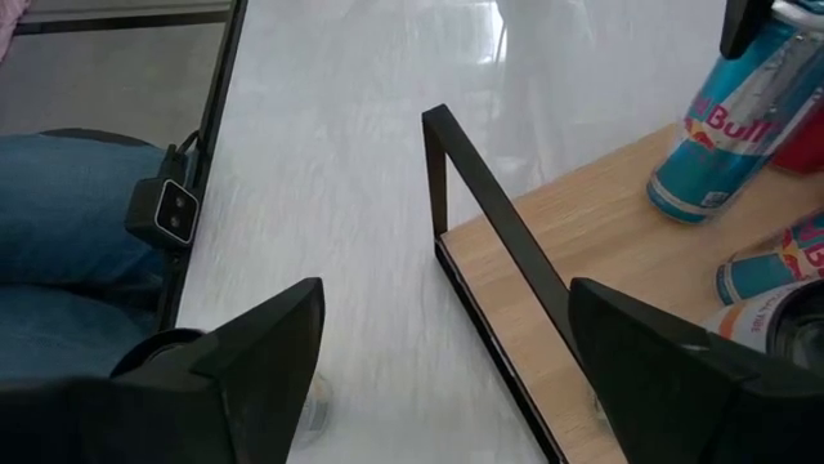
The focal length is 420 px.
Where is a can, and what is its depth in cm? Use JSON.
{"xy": [756, 90], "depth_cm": 21.2}
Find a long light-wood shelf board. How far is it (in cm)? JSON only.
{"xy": [610, 240], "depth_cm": 28.4}
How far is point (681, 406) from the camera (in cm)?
7.3
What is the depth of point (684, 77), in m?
0.396
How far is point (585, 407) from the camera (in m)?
0.244
